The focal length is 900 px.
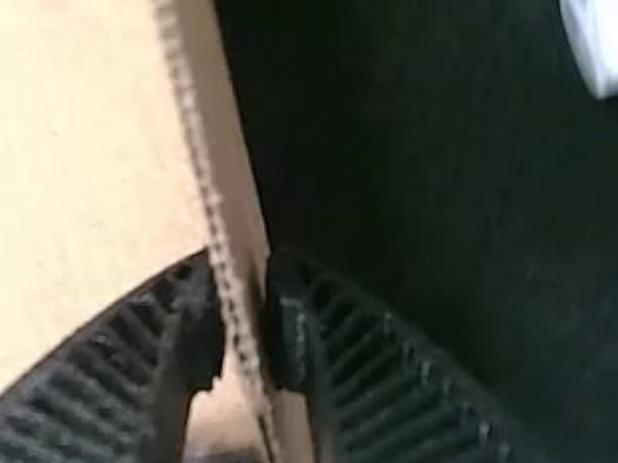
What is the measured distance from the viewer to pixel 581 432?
0.537 ft

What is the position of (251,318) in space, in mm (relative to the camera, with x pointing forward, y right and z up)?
(123, -8, -12)

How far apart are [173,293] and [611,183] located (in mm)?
76

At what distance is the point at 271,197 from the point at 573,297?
55 mm

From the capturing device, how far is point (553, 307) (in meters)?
0.158

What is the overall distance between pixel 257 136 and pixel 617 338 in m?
0.071

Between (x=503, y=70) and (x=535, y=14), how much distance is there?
0.033ft

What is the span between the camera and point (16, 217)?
15.9 centimetres

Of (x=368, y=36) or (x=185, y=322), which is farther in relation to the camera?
(x=368, y=36)

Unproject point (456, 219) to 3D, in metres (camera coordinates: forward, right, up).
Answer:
(0.154, 0.025, 0.002)

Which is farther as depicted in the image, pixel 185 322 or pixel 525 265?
pixel 525 265

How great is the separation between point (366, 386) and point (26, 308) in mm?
81

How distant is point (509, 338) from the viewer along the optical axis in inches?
6.29

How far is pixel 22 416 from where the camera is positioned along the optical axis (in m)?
0.100

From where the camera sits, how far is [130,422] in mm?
101

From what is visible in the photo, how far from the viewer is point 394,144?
0.151 meters

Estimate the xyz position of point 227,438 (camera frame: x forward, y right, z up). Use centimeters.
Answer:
(16.7, -1.5, -3.7)

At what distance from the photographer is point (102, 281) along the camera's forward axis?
16.2 cm

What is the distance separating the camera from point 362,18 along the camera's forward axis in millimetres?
146

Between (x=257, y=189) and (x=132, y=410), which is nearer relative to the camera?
(x=132, y=410)

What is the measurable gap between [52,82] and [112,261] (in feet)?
0.109
